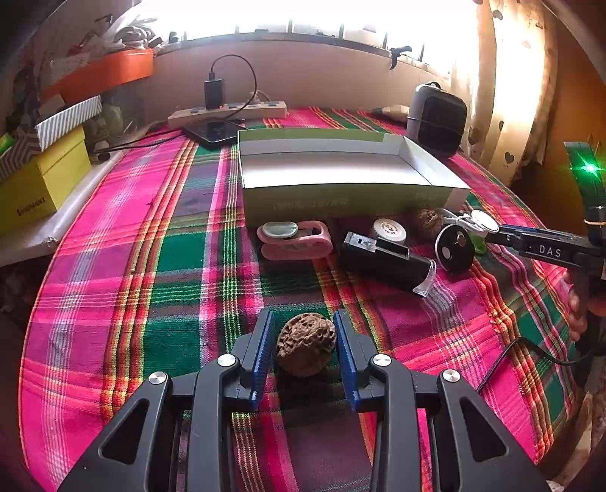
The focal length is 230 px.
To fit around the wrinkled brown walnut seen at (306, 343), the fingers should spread 3 centimetres.
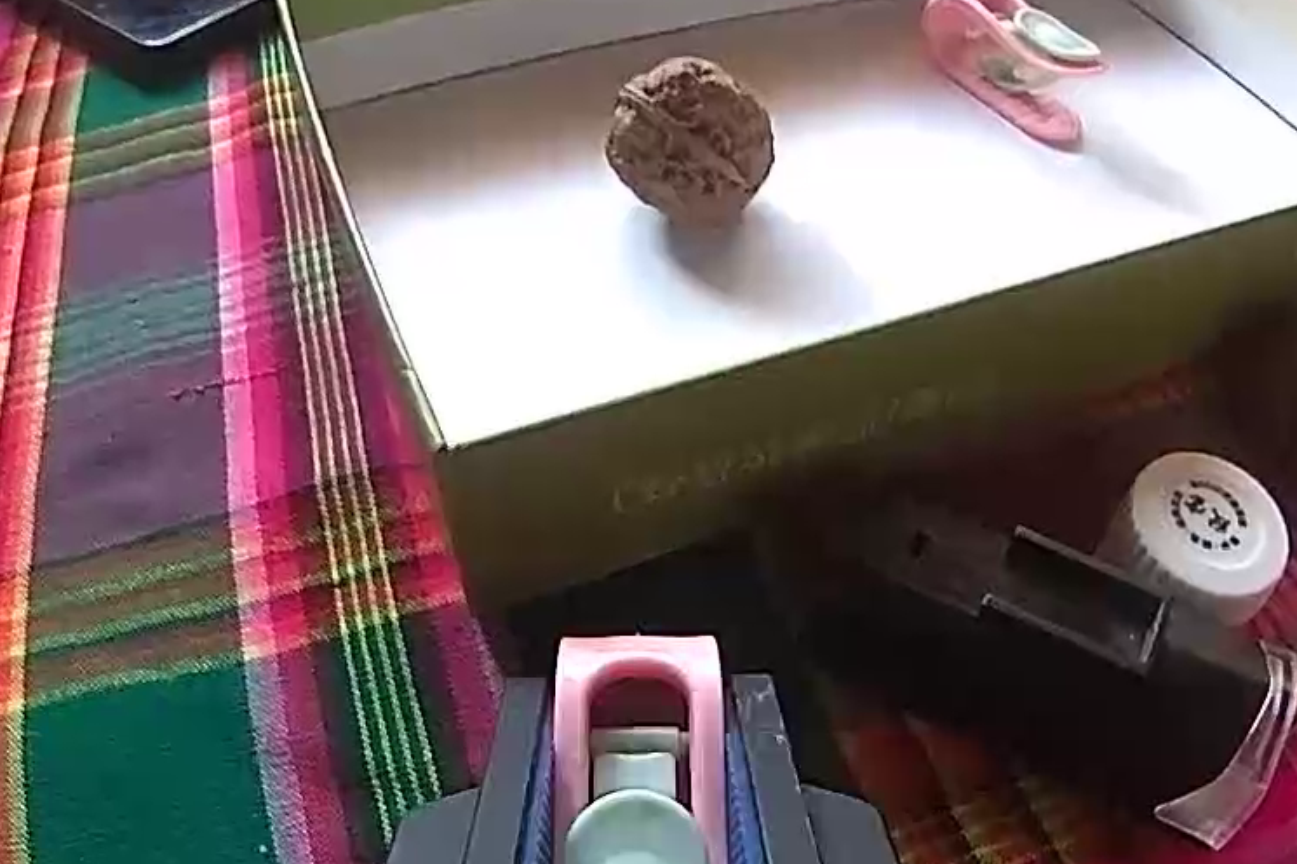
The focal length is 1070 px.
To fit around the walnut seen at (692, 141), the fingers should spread 3 centimetres.
